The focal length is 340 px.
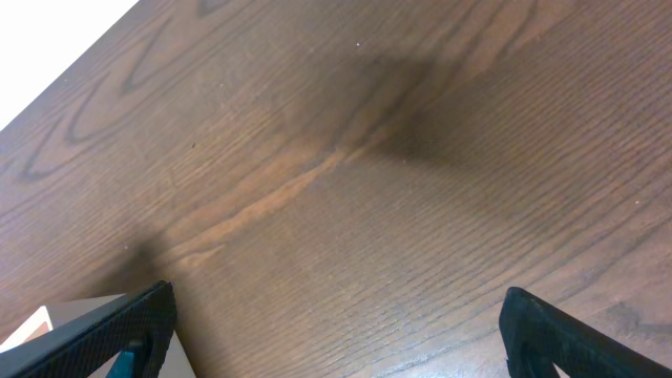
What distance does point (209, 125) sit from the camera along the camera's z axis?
35.3cm

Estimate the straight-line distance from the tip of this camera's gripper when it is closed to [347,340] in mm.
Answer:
191

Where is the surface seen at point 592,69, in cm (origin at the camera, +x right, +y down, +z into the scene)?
(18.3, -8.3, 23.8)

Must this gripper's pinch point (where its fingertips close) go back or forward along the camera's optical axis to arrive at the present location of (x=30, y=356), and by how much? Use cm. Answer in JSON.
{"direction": "back", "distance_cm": 3.4}

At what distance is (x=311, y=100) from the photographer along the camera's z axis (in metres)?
0.315

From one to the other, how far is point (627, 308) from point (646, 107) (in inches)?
5.14

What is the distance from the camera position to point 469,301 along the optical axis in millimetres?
240

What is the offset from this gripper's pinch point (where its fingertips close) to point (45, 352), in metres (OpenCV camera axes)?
(-0.052, -0.005, -0.033)

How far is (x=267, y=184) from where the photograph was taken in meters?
0.316

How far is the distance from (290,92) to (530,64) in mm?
202

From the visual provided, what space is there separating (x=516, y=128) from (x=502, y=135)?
1.1cm

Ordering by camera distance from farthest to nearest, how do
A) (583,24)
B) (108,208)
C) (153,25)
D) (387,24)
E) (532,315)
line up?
(153,25), (108,208), (387,24), (583,24), (532,315)

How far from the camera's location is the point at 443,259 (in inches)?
9.89

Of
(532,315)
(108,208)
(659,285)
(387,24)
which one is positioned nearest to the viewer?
(532,315)

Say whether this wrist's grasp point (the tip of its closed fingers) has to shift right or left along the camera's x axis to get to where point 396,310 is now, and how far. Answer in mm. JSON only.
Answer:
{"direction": "right", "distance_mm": 48}

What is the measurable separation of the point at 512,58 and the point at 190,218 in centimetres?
32.0

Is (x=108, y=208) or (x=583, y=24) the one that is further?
(x=108, y=208)

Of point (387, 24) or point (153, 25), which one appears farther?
point (153, 25)

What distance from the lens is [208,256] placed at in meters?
0.326

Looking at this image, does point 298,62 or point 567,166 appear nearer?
point 567,166

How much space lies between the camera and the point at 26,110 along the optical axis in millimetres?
475

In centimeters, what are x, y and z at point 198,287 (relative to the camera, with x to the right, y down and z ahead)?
(-12.7, 9.5, 32.3)

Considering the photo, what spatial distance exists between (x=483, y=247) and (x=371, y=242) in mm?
83

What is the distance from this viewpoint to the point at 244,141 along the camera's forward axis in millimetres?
334

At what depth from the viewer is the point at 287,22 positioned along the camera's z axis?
341mm

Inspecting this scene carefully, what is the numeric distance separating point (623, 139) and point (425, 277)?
16.2cm

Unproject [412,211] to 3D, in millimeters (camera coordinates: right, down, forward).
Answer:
(62, 19, 266)
